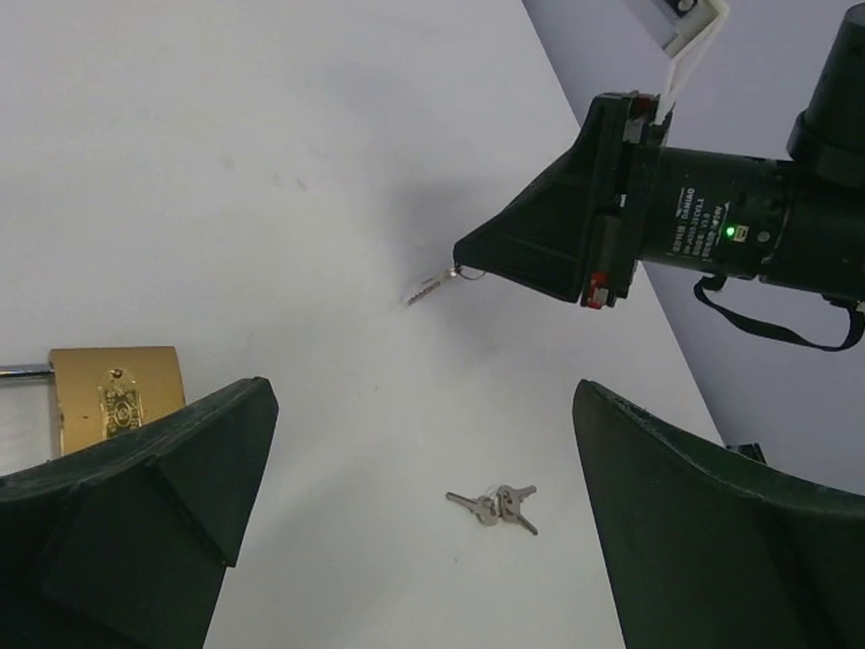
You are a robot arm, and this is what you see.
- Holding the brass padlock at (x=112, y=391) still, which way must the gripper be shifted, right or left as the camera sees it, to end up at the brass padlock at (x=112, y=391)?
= left
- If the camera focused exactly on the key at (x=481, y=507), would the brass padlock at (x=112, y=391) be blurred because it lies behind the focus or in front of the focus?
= in front of the focus
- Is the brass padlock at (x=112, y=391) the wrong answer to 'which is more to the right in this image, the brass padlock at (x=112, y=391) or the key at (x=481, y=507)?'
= yes
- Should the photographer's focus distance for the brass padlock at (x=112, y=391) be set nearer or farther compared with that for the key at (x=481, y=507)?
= nearer
